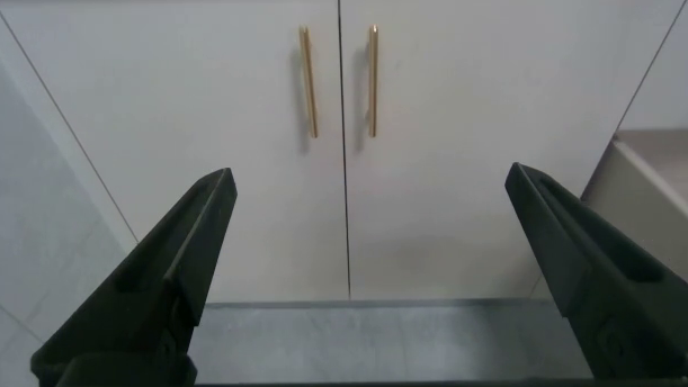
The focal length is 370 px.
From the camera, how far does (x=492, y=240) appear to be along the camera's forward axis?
614 millimetres

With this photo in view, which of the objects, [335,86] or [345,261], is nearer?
[335,86]

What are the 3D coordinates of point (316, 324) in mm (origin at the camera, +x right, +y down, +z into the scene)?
(-60, 289, 814)

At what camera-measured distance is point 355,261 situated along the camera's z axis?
2.097ft

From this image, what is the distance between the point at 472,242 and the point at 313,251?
0.868 ft

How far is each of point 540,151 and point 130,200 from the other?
0.583 metres

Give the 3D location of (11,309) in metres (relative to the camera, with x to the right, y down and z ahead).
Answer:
(-0.398, 0.138, 0.441)

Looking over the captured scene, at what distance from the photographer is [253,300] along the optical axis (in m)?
0.728

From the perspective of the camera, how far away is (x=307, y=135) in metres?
0.471

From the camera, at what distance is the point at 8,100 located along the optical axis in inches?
16.80

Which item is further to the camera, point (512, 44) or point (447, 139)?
point (447, 139)

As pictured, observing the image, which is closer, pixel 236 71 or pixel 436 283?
pixel 236 71

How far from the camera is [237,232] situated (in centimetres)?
58.8

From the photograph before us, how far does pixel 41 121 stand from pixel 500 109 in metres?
0.572

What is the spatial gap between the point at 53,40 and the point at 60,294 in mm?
342

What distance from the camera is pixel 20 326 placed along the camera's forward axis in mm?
449

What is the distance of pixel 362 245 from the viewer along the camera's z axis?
2.000 feet
